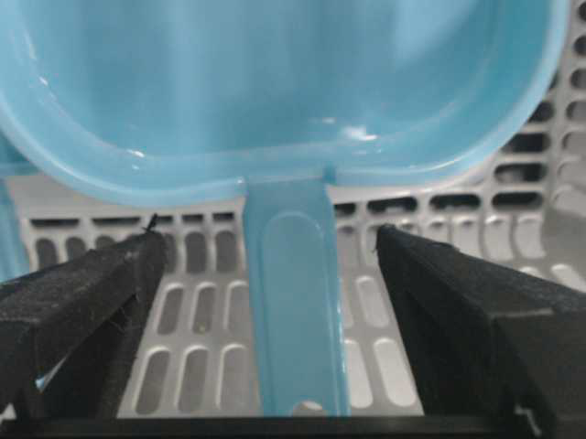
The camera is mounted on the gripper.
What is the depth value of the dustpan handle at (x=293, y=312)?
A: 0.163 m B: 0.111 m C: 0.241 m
A
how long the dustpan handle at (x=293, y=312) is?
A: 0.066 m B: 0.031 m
A
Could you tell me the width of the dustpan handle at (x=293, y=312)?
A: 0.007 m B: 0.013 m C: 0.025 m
C
